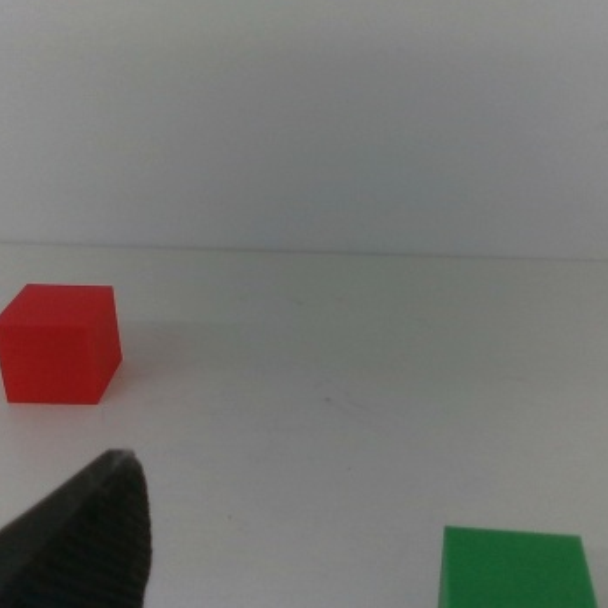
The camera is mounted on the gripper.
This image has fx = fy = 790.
(1) Which way, left or right, should the green cube located at (510, 570) be dragged across the image to reach the red cube located at (55, 328)? Answer in JSON.
Solution: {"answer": "left"}
(2) If you start at the red cube located at (55, 328) and move toward the green cube located at (510, 570) in the picture, do you go down or up? Answer in JSON.
Solution: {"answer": "down"}
(3) Is the green cube located at (510, 570) farther from the camera than the red cube located at (55, 328)? Answer farther if so, closer if not. Answer in JSON.
Solution: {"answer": "closer"}
